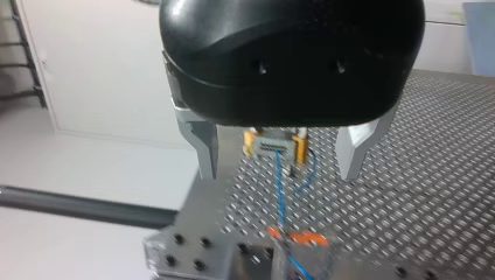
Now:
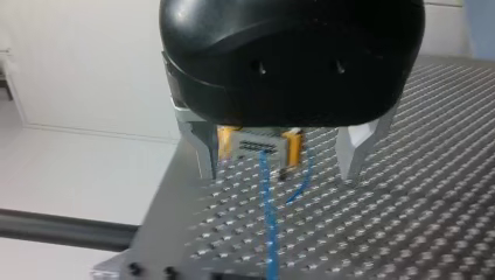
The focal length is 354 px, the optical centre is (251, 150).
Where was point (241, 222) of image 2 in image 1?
[258, 207]
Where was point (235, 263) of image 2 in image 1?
[254, 237]
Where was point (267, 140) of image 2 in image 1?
[280, 143]
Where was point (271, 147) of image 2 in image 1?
[283, 148]
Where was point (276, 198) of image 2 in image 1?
[286, 191]
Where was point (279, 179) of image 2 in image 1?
[290, 175]
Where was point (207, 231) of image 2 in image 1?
[232, 213]
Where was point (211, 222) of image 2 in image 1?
[235, 207]
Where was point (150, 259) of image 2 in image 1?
[189, 232]
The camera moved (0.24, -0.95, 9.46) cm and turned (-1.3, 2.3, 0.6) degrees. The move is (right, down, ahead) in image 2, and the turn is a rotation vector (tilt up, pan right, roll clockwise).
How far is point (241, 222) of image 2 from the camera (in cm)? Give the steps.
Same point in image 1: (258, 207)
Lens distortion: small
Corrected for the turn = (258, 207) rotated by (1.3, -2.3, -0.6) degrees = (244, 199)
Shift in y = 199 - 222 = -23 px
Pixels from centre = 199 - 150 = 49 px
Depth = (focal length × move down - pixels from centre × move ahead) / shift = (354 × (-0.95) - 49 × 9.46) / (-23) = (-336.3 - 463.54) / (-23) = -799.84 / (-23) = 34.8 cm
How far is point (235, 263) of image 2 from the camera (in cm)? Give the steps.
Same point in image 1: (254, 237)
Lens distortion: small
Corrected for the turn = (254, 237) rotated by (1.3, -2.3, -0.6) degrees = (241, 229)
Shift in y = 229 - 263 = -34 px
Pixels from centre = 229 - 150 = 79 px
Depth = (focal length × move down - pixels from centre × move ahead) / shift = (354 × (-0.95) - 79 × 9.46) / (-34) = (-336.3 - 747.34) / (-34) = -1083.64 / (-34) = 31.9 cm
